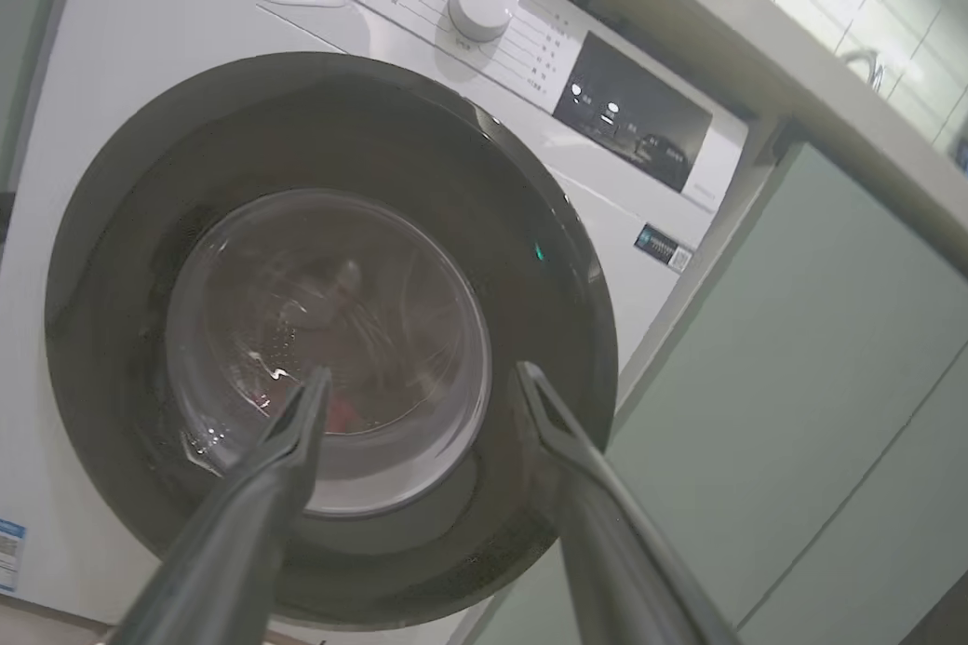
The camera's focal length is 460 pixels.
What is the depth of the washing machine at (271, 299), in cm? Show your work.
Physical size ≈ 52.9 cm
Opposite edges: (5, 248), (620, 366)
Apparent size = √((620 - 5)² + (366 - 248)²) = 626 px
Depth = focal length × physical size / apparent size = 460 × 52.9 / 626 = 38.9 cm
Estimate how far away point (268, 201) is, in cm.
40.2
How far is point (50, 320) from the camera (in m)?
0.381
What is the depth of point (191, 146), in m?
0.352
